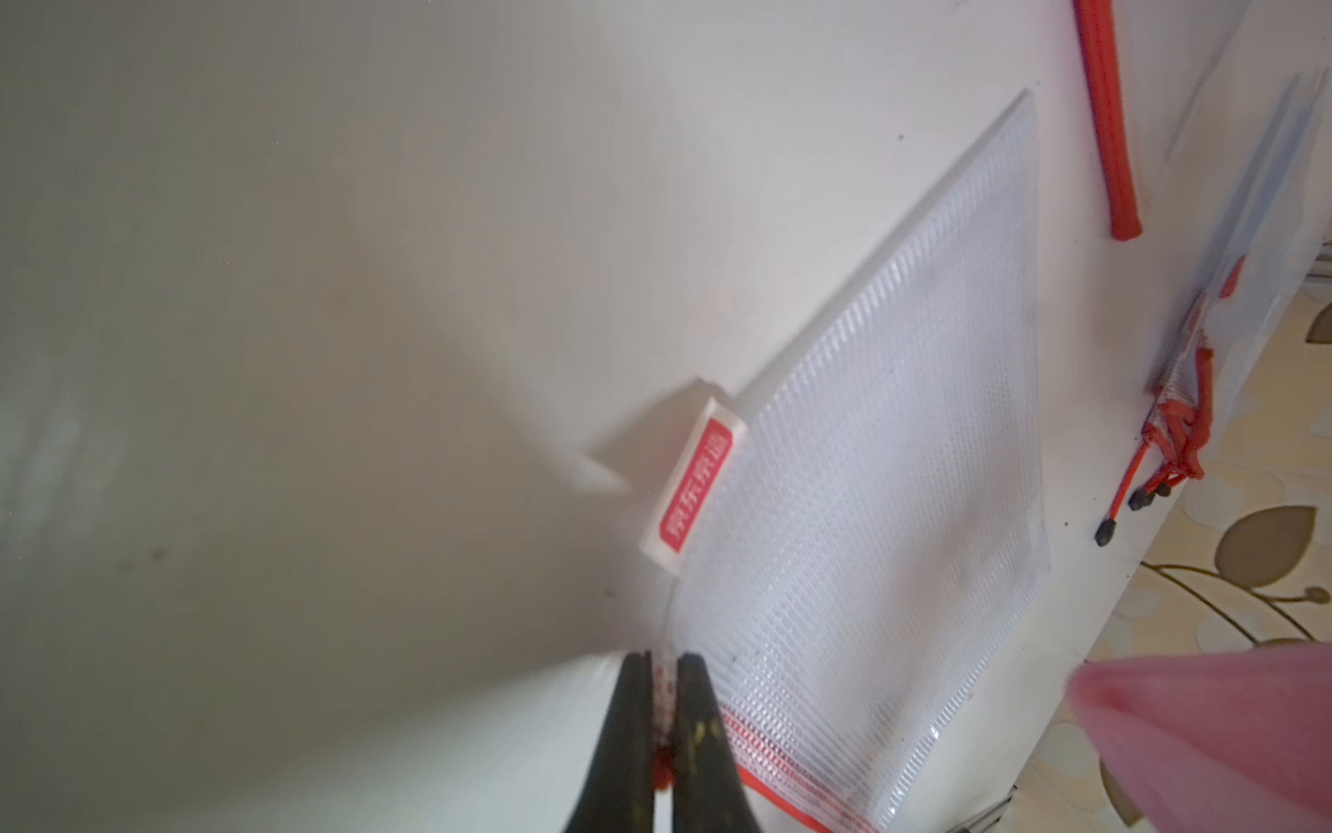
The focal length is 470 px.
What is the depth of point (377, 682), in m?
0.07
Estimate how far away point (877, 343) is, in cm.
11.0
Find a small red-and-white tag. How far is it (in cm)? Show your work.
Pixel: (719, 429)
Endpoints: (656, 560), (728, 410)
Span in pixels = √((728 − 656)² + (560 − 410)²) = 166 px
Actual span ≈ 3.4 cm
Distance = focal length × actual span ÷ span in pixels = 470 × 3.4 ÷ 166 = 9.6 cm
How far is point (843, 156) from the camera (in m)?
0.09
